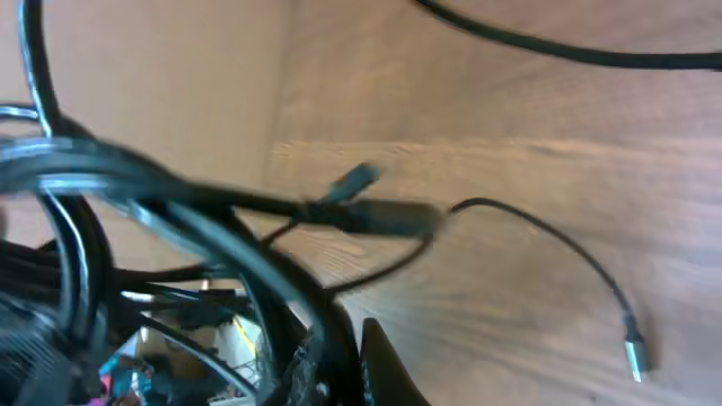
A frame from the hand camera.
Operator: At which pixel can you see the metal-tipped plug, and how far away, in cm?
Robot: (634,360), 25.9 centimeters
